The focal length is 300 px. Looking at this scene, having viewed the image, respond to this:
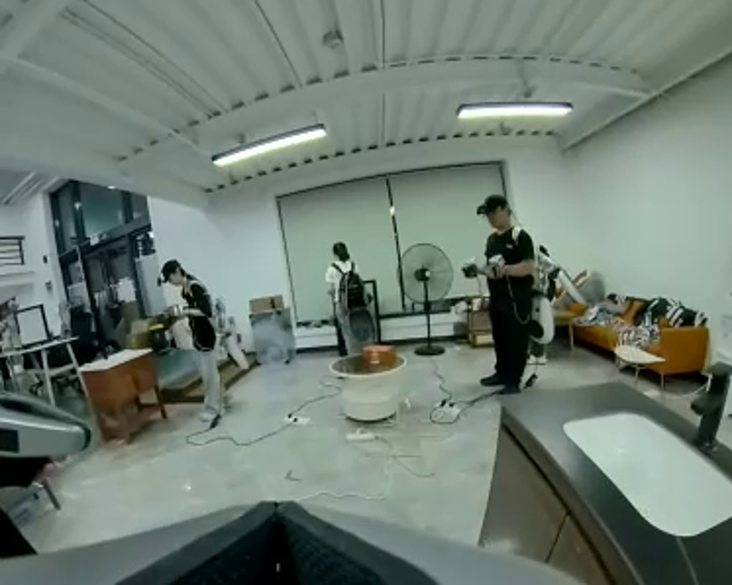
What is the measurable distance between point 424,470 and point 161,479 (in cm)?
175.5

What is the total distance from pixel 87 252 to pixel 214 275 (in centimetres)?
370.3

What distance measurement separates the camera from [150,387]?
7.320 feet

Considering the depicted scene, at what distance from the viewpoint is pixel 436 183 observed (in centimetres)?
464.1

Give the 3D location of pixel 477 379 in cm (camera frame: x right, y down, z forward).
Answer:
(116.7, 84.2, 299.6)

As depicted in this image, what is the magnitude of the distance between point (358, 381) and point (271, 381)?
5.531 feet

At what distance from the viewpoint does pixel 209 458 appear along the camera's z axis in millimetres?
1711

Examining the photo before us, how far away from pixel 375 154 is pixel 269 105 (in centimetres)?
221.6

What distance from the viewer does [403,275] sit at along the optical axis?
13.399ft

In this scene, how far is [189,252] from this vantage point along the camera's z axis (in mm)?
4624

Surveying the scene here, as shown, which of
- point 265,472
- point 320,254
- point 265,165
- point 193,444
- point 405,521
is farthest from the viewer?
point 320,254

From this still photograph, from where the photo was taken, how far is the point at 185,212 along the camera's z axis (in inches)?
179.52

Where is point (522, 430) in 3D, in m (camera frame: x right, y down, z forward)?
(0.426, 0.333, 0.717)

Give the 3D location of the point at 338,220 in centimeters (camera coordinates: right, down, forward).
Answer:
(-40.4, -113.0, 475.0)

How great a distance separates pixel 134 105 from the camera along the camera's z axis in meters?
1.857

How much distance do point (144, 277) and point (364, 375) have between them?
17.412ft

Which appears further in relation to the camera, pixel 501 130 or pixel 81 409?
pixel 501 130

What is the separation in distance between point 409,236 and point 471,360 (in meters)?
2.075

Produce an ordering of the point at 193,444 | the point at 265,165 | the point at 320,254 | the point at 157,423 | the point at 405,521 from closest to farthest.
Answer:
the point at 405,521, the point at 193,444, the point at 157,423, the point at 265,165, the point at 320,254

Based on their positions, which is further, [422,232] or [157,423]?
[422,232]

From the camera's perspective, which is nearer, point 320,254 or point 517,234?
point 517,234

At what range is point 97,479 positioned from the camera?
127.8cm

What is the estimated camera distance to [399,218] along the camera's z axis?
4713 mm
